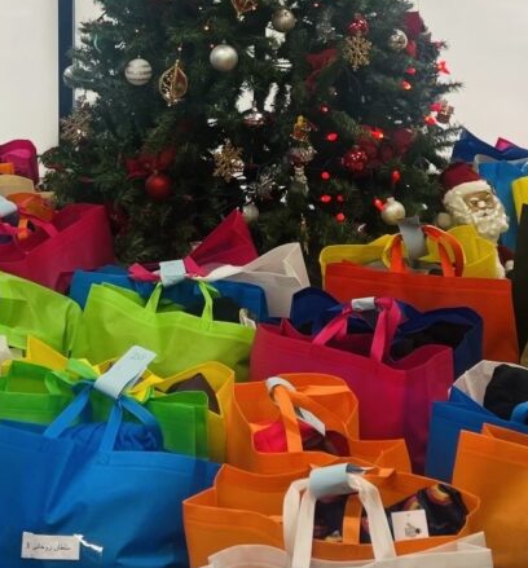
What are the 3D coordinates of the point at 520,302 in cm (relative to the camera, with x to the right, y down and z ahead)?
(61, 4, 293)

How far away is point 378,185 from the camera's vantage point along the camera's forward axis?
324 centimetres

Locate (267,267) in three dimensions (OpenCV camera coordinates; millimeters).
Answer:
(7, -39, 2701)

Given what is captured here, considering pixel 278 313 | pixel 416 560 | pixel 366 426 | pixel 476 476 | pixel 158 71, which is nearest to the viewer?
pixel 416 560

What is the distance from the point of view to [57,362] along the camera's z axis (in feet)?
7.14

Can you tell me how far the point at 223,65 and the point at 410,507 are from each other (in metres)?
1.50

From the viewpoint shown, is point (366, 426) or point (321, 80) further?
point (321, 80)

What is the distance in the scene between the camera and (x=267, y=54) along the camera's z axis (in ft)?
10.1

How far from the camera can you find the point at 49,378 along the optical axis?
6.82ft

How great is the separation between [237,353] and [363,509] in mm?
668

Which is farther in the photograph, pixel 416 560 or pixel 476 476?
pixel 476 476

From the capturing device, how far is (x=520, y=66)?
15.2 feet

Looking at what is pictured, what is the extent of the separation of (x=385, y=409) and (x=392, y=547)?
0.61m

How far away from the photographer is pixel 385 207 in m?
3.11

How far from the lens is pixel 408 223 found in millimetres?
2989

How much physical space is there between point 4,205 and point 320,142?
0.83 meters

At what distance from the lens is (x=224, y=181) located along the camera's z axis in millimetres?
3282

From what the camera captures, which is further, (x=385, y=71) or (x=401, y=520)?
(x=385, y=71)

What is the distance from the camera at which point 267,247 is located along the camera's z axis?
125 inches

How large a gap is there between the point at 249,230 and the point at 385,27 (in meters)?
0.63

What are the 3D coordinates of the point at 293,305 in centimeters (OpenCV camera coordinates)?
(6, 4, 241)

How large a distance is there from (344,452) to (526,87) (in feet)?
9.85

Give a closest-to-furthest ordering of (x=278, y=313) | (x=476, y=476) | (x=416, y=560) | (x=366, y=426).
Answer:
(x=416, y=560) → (x=476, y=476) → (x=366, y=426) → (x=278, y=313)
